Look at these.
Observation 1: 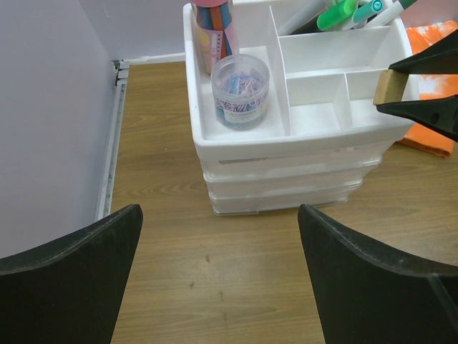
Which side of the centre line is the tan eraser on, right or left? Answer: right
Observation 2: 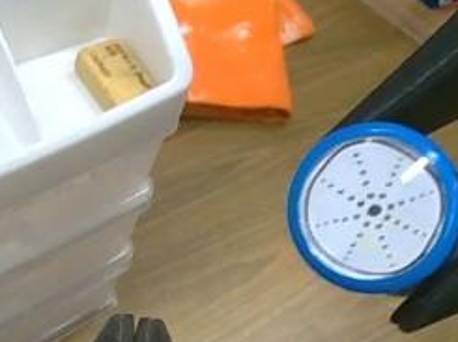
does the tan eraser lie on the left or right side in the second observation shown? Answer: left
